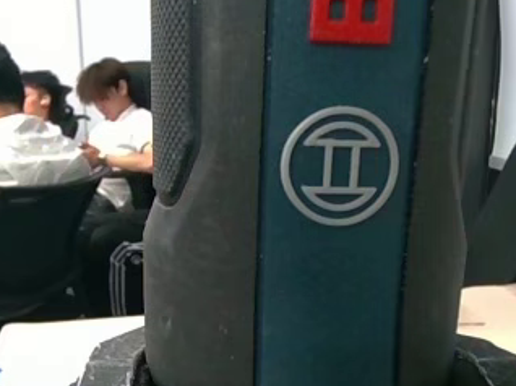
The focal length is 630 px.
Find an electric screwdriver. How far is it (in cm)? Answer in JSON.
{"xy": [315, 10], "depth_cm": 5.8}
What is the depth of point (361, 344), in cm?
6.6
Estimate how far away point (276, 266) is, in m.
0.064
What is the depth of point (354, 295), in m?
0.065
